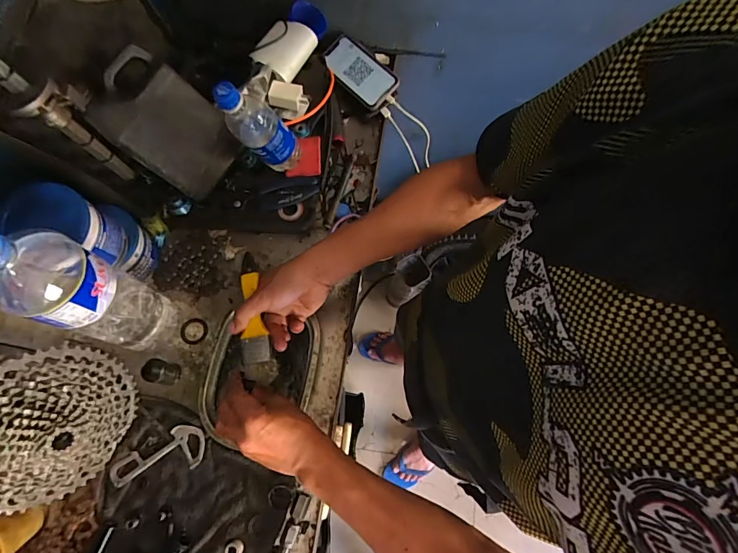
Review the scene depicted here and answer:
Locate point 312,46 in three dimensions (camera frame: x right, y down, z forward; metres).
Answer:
(-0.100, -0.406, 0.692)

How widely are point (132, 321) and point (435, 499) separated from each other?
1.121 meters

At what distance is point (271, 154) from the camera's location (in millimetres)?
578

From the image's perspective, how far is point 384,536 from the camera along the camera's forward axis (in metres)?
0.386

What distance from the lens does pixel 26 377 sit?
45.0cm

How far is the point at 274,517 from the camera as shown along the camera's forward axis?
0.527 meters

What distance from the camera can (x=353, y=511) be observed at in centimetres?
40.6

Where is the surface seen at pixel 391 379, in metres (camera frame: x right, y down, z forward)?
(0.079, 0.363, 1.382)

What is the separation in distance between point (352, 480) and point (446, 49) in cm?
75.9

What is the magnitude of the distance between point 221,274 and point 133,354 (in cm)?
17.2

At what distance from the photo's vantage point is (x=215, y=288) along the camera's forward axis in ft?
2.089

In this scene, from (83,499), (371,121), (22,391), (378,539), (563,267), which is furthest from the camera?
(371,121)

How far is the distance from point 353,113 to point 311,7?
0.195 meters

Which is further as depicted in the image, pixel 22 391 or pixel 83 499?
pixel 83 499

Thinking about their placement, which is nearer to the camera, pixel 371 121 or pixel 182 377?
pixel 182 377

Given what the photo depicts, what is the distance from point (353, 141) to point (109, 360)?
0.527 metres

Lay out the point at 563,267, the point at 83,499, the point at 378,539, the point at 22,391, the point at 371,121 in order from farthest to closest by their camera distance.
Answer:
the point at 371,121
the point at 83,499
the point at 22,391
the point at 378,539
the point at 563,267

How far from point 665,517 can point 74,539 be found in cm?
64.8

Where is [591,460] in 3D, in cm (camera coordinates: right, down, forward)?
(12.9, 10.7, 22.9)

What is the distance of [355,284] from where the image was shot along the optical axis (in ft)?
2.090

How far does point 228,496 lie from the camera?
1.754 feet

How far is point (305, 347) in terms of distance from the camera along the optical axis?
59.6 centimetres

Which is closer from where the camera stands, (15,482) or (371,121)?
(15,482)
